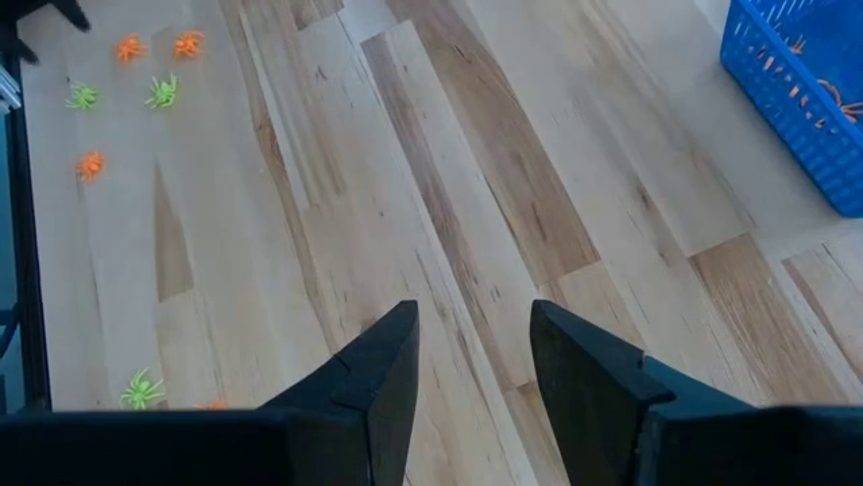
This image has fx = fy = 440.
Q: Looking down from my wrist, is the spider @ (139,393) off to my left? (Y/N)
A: Y
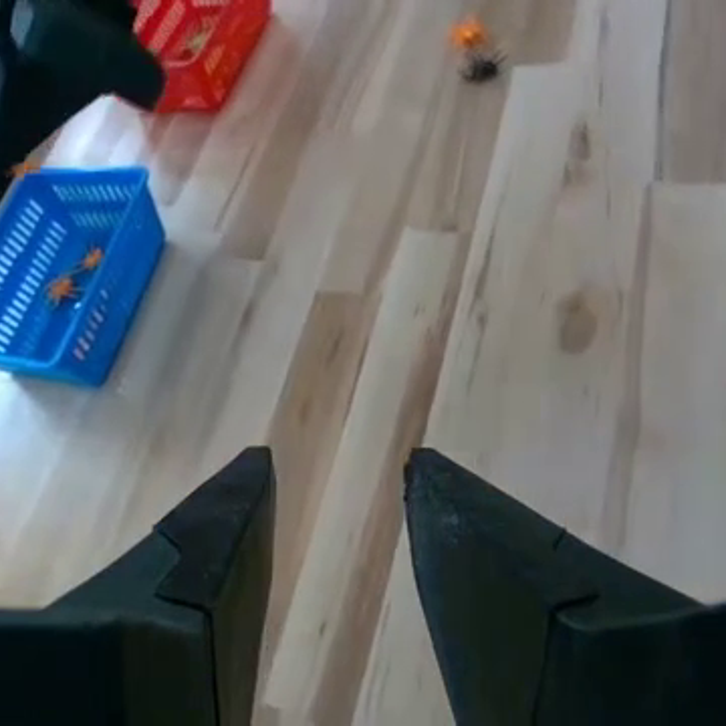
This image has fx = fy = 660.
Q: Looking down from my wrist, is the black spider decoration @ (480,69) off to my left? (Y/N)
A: N
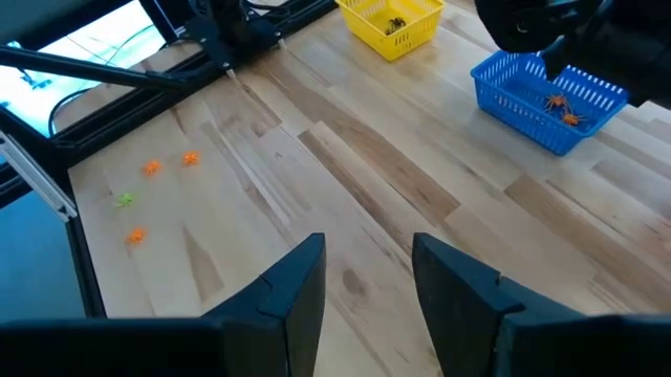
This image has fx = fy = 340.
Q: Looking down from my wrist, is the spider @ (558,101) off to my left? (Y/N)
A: N
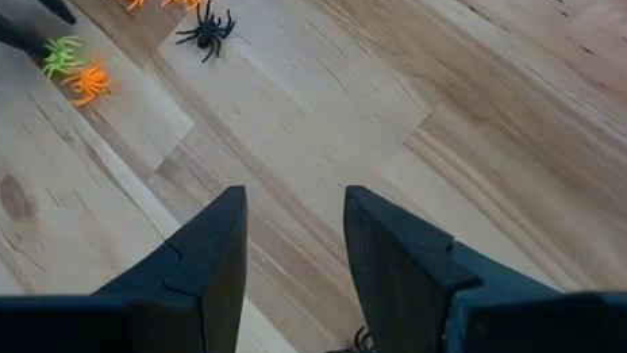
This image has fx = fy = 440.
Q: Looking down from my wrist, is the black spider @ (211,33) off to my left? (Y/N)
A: Y
